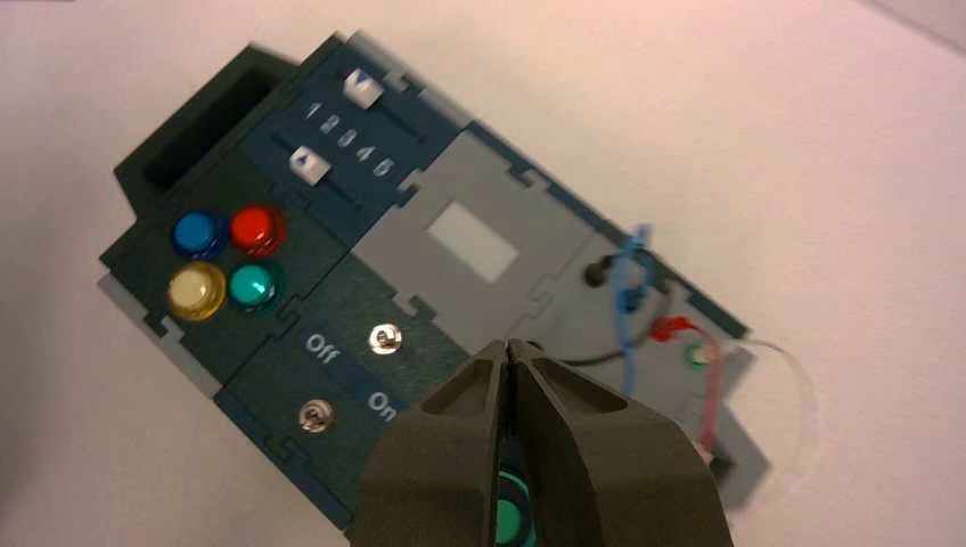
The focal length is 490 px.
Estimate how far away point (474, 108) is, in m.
0.39
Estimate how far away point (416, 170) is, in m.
0.29
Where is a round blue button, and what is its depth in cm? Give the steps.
Pixel: (196, 230)
Edge pixels: (173, 232), (215, 232)
Size in the image = 215 - 173 = 42 px
True size: about 2.3 cm
Distance from the camera = focal length * true size / size in the image = 490 * 2.3 / 42 = 26.8 cm
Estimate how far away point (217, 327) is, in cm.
26.7
